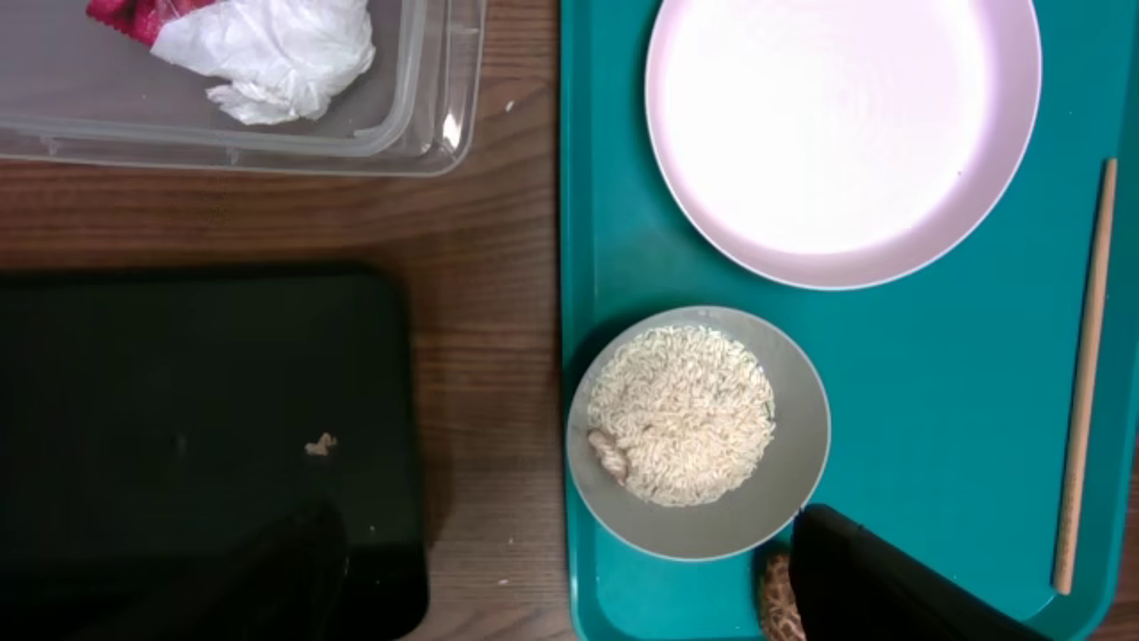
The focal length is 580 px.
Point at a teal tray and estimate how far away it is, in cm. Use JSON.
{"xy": [938, 348], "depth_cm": 30.8}
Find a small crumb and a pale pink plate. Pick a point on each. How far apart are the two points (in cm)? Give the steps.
Small crumb: pixel (317, 447), depth ≈ 29.9 cm
Pale pink plate: pixel (844, 109), depth ≈ 28.5 cm
Gap in the image plane ≈ 31.7 cm
Depth gap = 29.9 - 28.5 = 1.4 cm
Straight-line distance = sqrt(gap in the image plane^2 + depth gap^2) = sqrt(31.7^2 + 1.4^2) = 31.7 cm
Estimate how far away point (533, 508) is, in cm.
31.4
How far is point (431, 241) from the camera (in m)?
0.291
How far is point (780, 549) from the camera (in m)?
0.318
